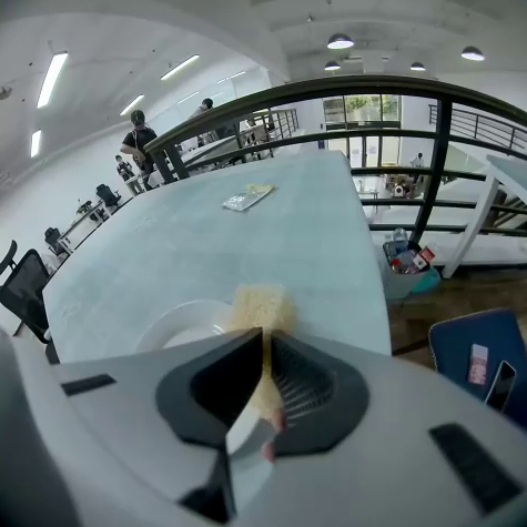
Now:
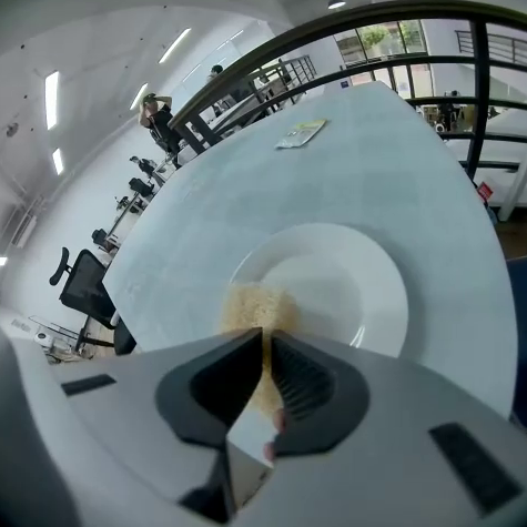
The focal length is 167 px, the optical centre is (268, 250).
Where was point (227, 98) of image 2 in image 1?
[212, 132]
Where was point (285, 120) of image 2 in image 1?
[243, 176]
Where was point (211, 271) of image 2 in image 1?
[132, 319]
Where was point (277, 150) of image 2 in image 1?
[223, 209]
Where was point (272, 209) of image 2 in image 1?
[196, 271]
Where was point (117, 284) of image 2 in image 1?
[54, 301]
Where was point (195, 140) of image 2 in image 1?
[166, 168]
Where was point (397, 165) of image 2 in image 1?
[313, 249]
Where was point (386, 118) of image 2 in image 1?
[325, 194]
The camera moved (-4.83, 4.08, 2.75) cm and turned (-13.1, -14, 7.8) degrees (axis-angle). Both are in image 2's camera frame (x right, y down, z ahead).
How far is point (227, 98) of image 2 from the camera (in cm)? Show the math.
In image 1: (212, 132)
Lens distortion: too large to triangulate
Depth by eye ≈ 243.4 cm
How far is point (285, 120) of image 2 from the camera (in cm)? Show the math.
In image 1: (243, 176)
Lens distortion: too large to triangulate
Depth by eye ≈ 41.4 cm
